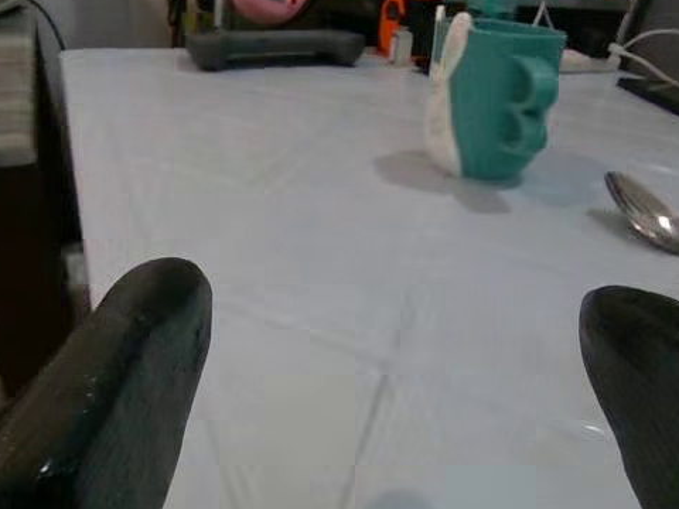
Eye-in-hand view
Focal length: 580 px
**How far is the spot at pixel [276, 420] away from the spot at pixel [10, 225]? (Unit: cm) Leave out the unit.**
33.2

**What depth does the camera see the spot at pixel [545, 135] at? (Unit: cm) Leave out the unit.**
32.6

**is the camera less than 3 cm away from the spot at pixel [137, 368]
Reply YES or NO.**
NO

